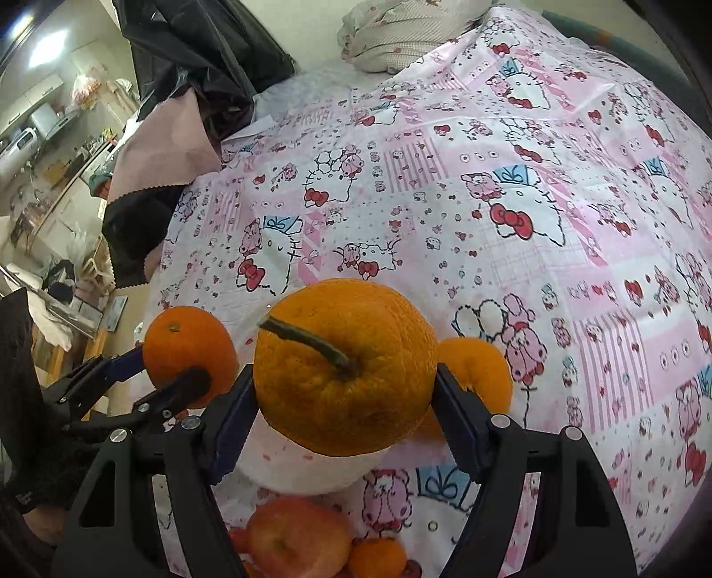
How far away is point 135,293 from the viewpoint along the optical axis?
4.424 feet

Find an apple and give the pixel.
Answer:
(293, 537)

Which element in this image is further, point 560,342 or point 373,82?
point 373,82

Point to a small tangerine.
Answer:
[377, 555]

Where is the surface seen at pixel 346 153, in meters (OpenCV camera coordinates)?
(0.004, -0.235, 0.411)

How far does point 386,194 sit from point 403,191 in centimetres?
2.3

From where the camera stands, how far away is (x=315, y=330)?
0.088m

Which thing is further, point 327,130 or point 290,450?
point 327,130

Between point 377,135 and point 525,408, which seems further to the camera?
point 377,135

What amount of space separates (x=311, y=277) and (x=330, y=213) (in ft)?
0.343

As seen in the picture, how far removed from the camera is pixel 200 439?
0.068m

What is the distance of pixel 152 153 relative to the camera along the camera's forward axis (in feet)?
1.290

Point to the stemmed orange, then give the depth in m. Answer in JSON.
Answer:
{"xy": [348, 369], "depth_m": 0.084}

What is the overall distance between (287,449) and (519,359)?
0.730ft

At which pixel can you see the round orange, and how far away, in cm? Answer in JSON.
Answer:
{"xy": [187, 347], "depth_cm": 14.4}

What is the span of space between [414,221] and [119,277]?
2.005ft

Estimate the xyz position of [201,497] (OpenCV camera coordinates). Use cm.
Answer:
(-3.5, 4.9, 4.6)

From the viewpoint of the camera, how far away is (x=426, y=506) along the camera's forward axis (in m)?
0.163

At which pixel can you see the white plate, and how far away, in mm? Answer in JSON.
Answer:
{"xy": [302, 471], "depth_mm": 200}

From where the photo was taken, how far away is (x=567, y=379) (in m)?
0.164

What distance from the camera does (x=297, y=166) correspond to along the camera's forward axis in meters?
0.434

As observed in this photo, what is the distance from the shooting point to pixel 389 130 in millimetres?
408
